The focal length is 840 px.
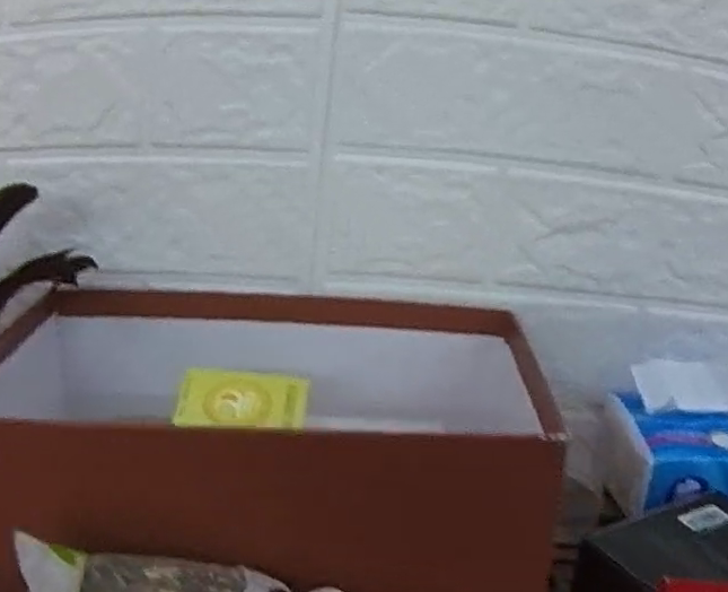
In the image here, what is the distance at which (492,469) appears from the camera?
32.7 cm

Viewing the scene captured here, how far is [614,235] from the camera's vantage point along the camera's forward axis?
0.48 metres

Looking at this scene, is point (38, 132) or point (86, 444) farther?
point (38, 132)

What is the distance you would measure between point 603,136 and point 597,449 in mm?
195

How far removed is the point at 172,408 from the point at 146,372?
1.12 inches

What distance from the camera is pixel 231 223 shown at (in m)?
0.49

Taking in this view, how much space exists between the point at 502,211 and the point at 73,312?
0.26 meters

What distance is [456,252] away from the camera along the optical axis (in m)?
0.49

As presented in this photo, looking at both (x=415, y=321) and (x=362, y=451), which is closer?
(x=362, y=451)

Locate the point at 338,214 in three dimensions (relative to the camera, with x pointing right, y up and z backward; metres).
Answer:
(-0.016, 0.047, -0.488)

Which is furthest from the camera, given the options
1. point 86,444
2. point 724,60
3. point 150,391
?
point 150,391

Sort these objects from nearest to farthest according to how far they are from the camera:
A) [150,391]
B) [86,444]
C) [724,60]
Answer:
[86,444] < [724,60] < [150,391]

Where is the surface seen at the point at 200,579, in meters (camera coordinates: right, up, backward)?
(-0.067, -0.107, -0.316)

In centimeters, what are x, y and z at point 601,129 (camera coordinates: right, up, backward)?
(13.1, 9.9, -46.6)

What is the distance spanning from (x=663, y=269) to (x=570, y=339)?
71 millimetres

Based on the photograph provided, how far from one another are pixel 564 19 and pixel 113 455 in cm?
32.4

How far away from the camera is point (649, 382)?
46.6cm

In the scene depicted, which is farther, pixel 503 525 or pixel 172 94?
pixel 172 94

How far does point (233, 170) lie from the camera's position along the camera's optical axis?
48.2 centimetres

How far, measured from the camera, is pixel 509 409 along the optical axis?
1.484ft

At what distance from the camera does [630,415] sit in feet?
1.52

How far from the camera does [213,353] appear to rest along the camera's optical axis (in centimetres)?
51.0

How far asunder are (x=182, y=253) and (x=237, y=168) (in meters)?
0.06
